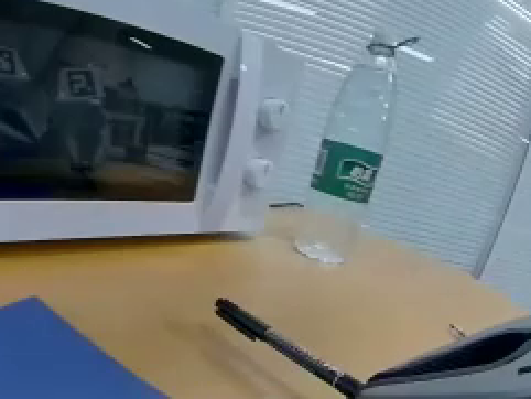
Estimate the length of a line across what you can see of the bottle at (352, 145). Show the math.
Physical span ≈ 7.8 cm
Endpoints: (325, 137), (382, 154)
Apparent span = √((382 − 325)² + (154 − 137)²) = 59 px
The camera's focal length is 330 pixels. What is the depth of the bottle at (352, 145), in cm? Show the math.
Distance from the camera = focal length × physical span ÷ apparent span = 330 × 7.8 ÷ 59 = 43.6 cm
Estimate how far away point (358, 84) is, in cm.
40.0
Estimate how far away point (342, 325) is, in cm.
30.0
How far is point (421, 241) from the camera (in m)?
1.042
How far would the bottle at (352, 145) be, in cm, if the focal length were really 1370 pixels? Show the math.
Distance from the camera = focal length × physical span ÷ apparent span = 1370 × 7.8 ÷ 59 = 181.1 cm
